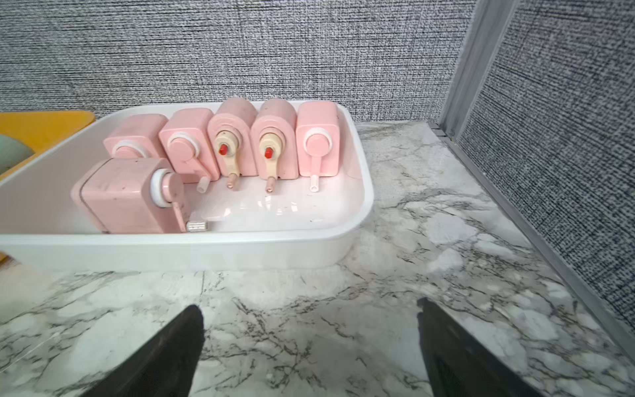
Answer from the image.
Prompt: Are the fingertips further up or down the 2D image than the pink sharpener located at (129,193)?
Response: Down

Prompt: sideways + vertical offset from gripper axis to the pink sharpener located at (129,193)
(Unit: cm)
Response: 15.6 left / 0.2 up

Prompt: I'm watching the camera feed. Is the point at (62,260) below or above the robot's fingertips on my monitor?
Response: Above

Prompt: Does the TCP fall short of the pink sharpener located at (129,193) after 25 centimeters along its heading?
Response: No

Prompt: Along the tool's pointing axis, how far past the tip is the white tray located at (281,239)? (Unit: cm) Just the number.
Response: 6.4

